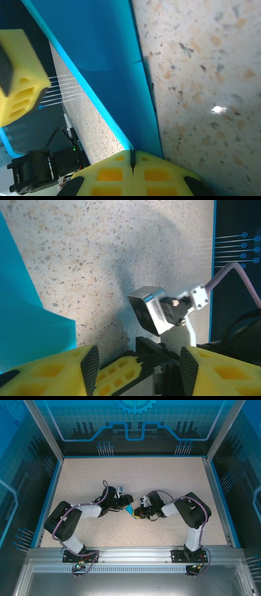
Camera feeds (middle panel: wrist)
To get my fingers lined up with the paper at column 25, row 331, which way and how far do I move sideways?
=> 78 millimeters to the left
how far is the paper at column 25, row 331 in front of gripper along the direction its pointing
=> 20 millimeters
